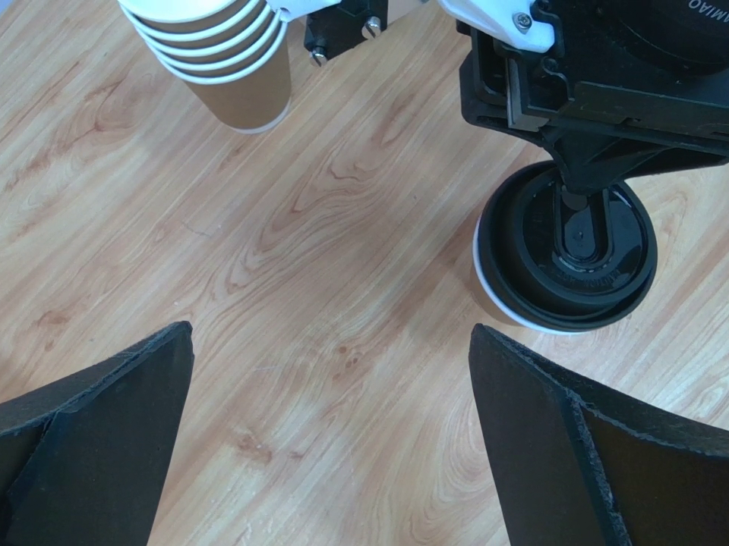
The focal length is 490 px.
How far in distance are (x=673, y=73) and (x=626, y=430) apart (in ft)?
0.369

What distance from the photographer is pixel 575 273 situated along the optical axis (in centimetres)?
23.7

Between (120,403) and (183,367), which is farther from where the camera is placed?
(183,367)

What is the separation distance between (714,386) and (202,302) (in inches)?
13.95

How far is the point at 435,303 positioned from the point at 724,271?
19.8 centimetres

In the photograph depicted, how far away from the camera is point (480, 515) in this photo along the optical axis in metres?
0.323

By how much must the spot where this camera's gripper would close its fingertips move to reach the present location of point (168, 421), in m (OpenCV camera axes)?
(-0.040, 0.018, -0.025)

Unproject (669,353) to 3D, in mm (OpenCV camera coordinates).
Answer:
(203, 54, 341)

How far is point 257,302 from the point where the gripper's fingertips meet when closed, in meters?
0.218

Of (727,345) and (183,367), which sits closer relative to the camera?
(183,367)

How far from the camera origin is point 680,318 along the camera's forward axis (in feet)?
1.135

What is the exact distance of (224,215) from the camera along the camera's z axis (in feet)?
1.216

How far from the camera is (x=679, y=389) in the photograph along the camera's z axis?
33.6 centimetres

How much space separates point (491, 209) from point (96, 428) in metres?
0.208

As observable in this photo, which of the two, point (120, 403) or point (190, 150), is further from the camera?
point (190, 150)

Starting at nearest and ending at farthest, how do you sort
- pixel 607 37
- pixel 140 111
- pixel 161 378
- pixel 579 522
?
pixel 579 522 < pixel 161 378 < pixel 607 37 < pixel 140 111

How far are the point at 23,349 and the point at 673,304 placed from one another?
1.541 ft

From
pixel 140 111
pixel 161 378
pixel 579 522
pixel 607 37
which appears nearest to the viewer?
pixel 579 522

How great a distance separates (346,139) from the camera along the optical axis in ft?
1.247

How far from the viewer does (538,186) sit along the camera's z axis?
0.242m

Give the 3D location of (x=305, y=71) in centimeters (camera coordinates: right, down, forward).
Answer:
(-4.8, -16.2, 39.3)

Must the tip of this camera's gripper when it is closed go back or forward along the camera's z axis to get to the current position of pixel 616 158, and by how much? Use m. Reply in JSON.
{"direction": "forward", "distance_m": 0.055}

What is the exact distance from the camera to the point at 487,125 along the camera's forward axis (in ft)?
0.520

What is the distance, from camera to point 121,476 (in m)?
0.096

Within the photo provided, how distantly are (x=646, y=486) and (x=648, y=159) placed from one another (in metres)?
0.177

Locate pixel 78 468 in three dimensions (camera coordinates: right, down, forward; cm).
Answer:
(-4.8, 3.3, 7.9)

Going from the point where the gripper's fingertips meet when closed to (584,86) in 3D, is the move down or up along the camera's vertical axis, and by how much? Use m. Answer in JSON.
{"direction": "up", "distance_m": 0.070}
